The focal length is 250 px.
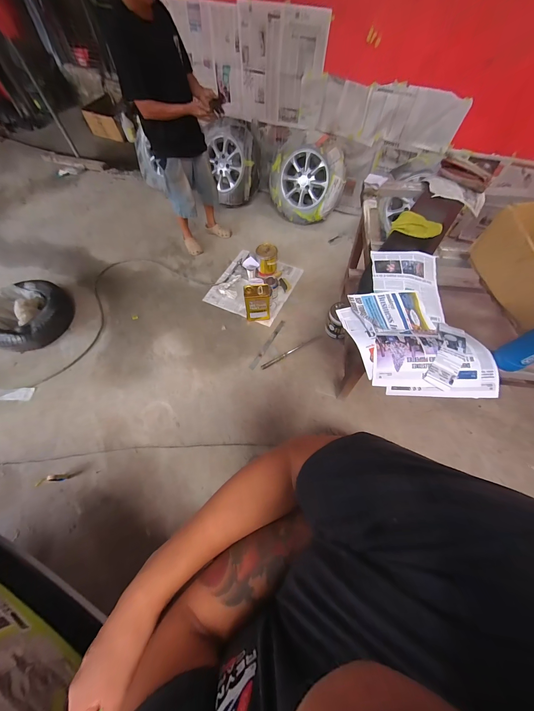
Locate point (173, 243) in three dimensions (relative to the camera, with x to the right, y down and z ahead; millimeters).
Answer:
(-819, -990, 2212)

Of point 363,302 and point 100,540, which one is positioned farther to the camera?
point 100,540

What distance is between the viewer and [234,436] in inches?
55.63

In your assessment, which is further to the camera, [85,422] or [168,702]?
[85,422]

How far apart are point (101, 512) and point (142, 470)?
236 millimetres

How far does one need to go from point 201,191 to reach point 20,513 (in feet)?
7.244

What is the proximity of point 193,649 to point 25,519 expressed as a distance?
1522mm

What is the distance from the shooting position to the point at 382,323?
2.833 feet

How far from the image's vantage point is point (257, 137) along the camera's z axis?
2.089 meters

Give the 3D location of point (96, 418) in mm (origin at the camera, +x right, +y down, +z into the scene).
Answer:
(-973, 361, 1439)

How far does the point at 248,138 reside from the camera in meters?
1.972

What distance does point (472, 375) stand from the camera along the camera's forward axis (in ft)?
2.581

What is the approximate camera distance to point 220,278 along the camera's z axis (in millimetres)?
2042

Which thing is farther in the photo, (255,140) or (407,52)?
(255,140)

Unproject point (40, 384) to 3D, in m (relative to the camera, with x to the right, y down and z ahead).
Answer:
(-1.406, 0.182, 1.565)

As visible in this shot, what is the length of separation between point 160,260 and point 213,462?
5.568 ft

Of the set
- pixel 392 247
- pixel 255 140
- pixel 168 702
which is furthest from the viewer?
pixel 255 140

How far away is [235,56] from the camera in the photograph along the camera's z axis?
5.714 ft

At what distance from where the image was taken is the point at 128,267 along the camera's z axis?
6.834 ft

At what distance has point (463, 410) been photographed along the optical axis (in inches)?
57.89

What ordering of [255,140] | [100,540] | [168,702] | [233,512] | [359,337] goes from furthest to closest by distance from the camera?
[255,140] → [100,540] → [359,337] → [233,512] → [168,702]

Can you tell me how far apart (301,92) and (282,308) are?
4.843 ft

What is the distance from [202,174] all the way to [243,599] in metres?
2.230
